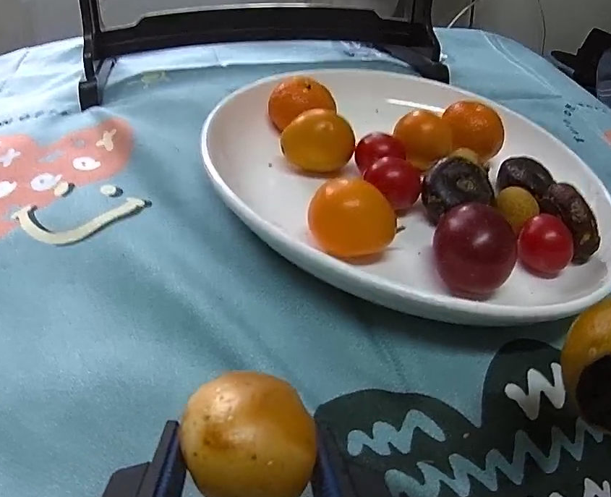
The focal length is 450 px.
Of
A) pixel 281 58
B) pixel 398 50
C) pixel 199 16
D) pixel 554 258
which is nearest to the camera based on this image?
pixel 554 258

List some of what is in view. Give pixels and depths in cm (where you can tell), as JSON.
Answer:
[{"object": "yellow-orange round fruit", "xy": [249, 432], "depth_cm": 9.1}, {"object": "plate", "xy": [246, 186]}, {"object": "black-framed round painted screen", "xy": [246, 27], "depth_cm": 41.2}]

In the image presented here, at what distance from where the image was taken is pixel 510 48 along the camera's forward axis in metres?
0.60

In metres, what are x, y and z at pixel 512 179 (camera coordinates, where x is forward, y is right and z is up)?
(0.250, 0.126, 0.045)

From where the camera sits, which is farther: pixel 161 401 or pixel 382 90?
pixel 382 90

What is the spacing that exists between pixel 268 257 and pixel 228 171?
0.05 metres

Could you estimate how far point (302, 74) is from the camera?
1.062 ft

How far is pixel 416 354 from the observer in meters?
0.17

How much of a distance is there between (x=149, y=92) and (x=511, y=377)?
34.2 centimetres

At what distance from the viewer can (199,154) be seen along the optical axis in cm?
27.0

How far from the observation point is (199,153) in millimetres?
271

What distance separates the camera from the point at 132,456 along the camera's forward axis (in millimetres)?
130

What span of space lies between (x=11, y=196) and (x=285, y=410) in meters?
0.23

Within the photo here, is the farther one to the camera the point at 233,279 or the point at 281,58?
the point at 281,58

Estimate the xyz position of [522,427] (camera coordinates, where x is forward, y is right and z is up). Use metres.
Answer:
(0.154, 0.090, -0.067)

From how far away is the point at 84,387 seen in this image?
0.480 ft

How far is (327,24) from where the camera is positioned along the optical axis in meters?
0.43

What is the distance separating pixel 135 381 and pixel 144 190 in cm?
12.8
